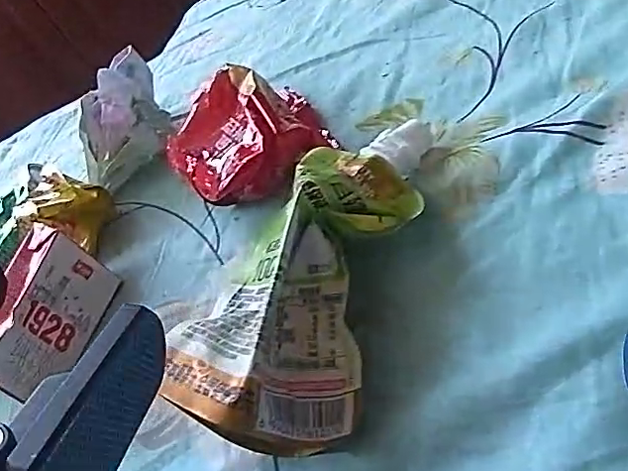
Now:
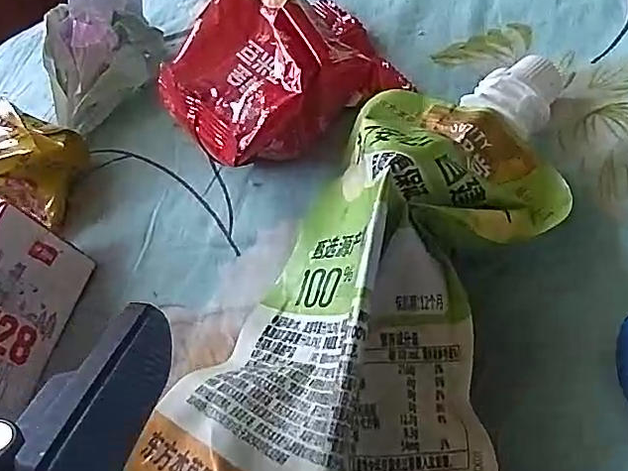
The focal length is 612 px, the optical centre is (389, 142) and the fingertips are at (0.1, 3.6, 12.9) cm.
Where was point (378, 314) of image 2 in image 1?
[296, 276]
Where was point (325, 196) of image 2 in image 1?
[276, 218]
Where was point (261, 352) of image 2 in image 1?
[230, 308]
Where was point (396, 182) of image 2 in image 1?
[306, 197]
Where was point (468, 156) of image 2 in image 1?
[357, 183]
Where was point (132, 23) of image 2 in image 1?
[146, 106]
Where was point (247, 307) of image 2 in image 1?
[224, 288]
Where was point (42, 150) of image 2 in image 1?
[80, 199]
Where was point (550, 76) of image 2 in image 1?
[424, 133]
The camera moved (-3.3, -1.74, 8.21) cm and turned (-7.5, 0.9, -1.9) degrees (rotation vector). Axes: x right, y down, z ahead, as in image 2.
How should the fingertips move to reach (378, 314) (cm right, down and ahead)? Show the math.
Same point in image 1: (296, 276)
Lens distortion: small
Without the rotation = (296, 276) rotated by (7.5, -0.9, 1.9) degrees = (285, 191)
Shift in y = 191 - 314 = -123 px
Pixels from centre = 191 - 142 = 49 px
Depth = (focal length * move down - pixels from centre * move ahead) / shift = (612 * (-1.74) - 49 * 8.21) / (-123) = (-1064.88 - 402.29) / (-123) = -1467.17 / (-123) = 11.9 cm
Right of the camera = (x - centre x) * depth / focal length = (378 - 389) * 11.9 / 612 = -0.2 cm
Down from the camera = (y - centre y) * depth / focal length = (314 - 142) * 11.9 / 612 = 3.3 cm
From the fingertips = (right, down, depth) - fingertips = (-0.2, 3.3, 11.9) - (0.1, 3.6, 12.9) = (-0.3, -0.3, -1.0) cm
Between the fingers? yes
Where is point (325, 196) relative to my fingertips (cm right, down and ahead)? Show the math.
Same point in image 1: (276, 218)
Lens distortion: small
Without the rotation = (276, 218) rotated by (7.5, -0.9, 1.9) degrees = (266, 134)
Shift in y = 134 - 196 = -62 px
Pixels from centre = 134 - 142 = -8 px
Depth = (focal length * move down - pixels from centre * move ahead) / shift = (612 * (-1.74) - (-8) * 8.21) / (-62) = (-1064.88 - (-65.68)) / (-62) = -999.2 / (-62) = 16.1 cm
Right of the camera = (x - centre x) * depth / focal length = (325 - 389) * 16.1 / 612 = -1.7 cm
Down from the camera = (y - centre y) * depth / focal length = (196 - 142) * 16.1 / 612 = 1.4 cm
From the fingertips = (right, down, depth) - fingertips = (-1.7, 1.4, 16.1) - (0.1, 3.6, 12.9) = (-1.8, -2.2, 3.2) cm
Between the fingers? no
